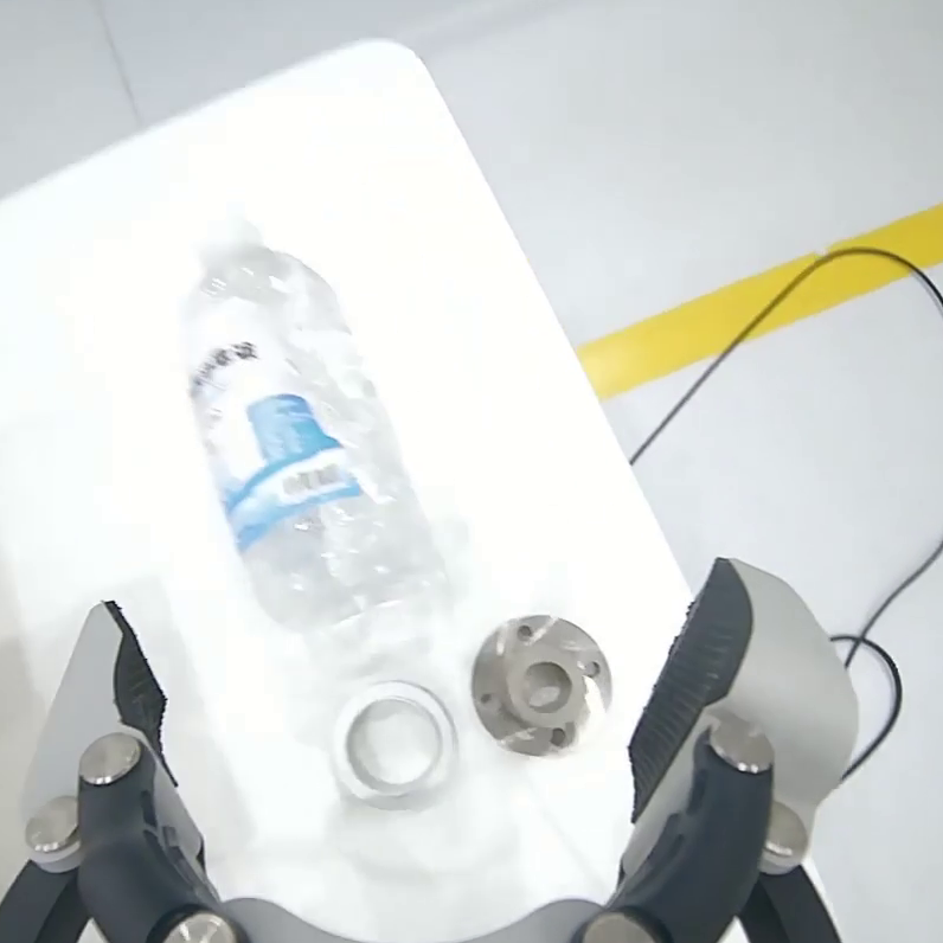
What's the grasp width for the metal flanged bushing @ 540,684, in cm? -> 5.6cm.
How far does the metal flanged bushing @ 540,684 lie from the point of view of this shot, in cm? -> 23.0cm.
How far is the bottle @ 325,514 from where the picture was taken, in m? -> 0.191m.
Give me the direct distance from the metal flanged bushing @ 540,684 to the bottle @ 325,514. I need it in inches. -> 4.3in.
